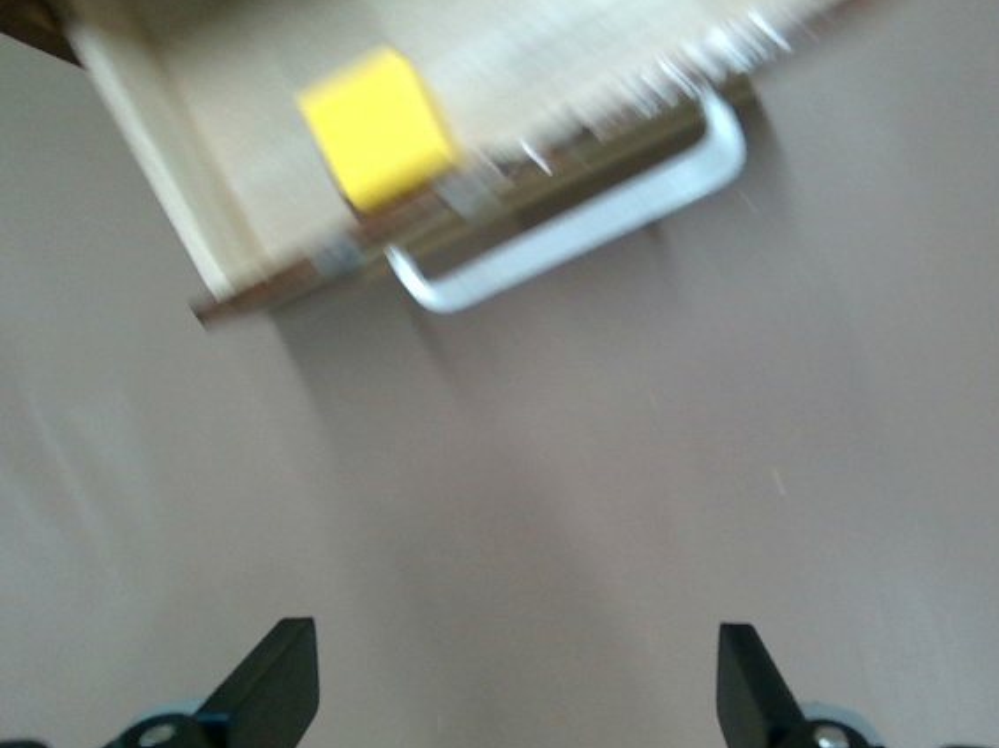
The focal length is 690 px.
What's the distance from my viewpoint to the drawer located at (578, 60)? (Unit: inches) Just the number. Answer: 13
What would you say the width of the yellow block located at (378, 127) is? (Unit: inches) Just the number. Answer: 2
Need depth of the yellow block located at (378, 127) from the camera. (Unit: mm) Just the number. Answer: 291
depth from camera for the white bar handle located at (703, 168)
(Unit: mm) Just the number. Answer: 304
